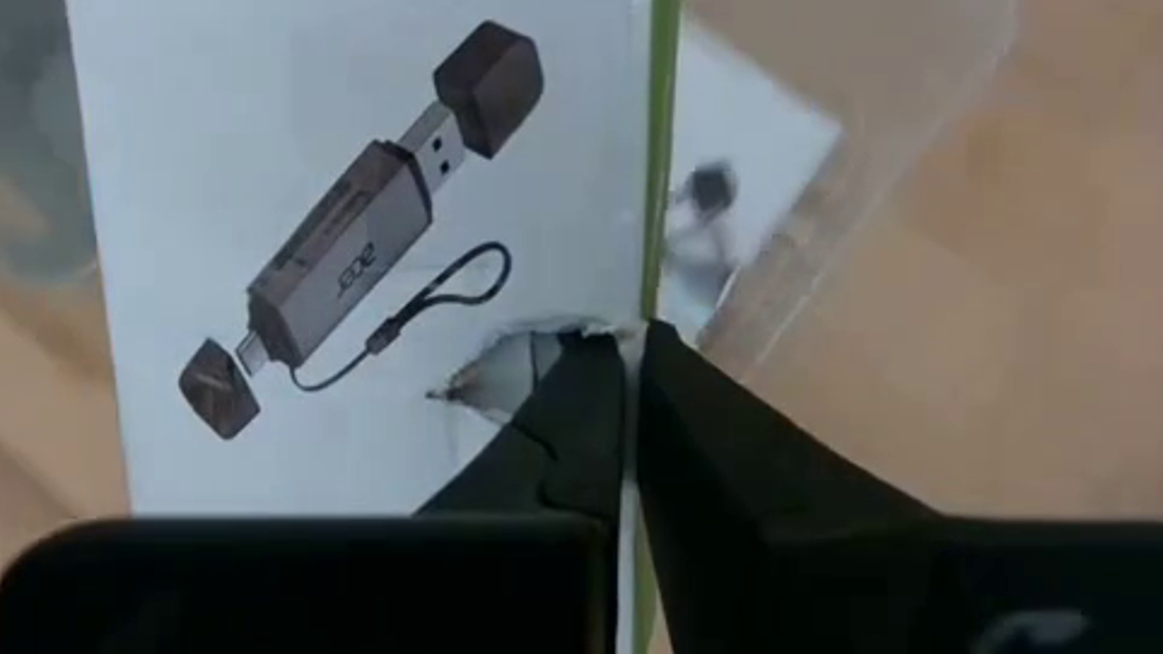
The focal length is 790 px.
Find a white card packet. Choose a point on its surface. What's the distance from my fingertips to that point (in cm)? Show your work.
Where the fingertips would meet: pixel (621, 356), depth ~ 10.9 cm
White card packet: pixel (351, 148), depth ~ 10.0 cm
Forward = object depth - fingertip depth = 10.0 - 10.9 = -0.9 cm
Right of the fingertips ~ -3.5 cm
Down from the fingertips ~ -2.8 cm
Straight-line distance = sqrt(forward**2 + right**2 + down**2) = sqrt((-0.9)**2 + (-3.5)**2 + (-2.8)**2) = 4.6 cm
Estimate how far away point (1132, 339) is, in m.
0.221
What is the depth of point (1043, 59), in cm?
23.7
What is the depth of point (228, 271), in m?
0.105
